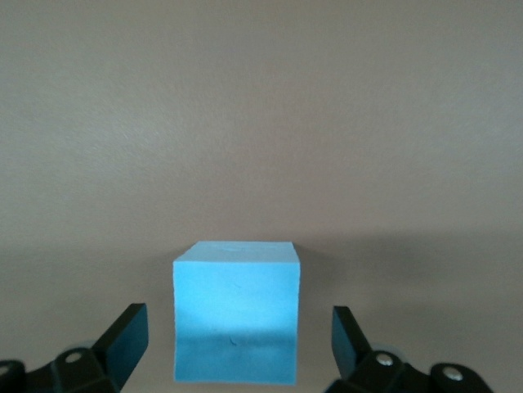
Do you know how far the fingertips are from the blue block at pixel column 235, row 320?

1.8 centimeters

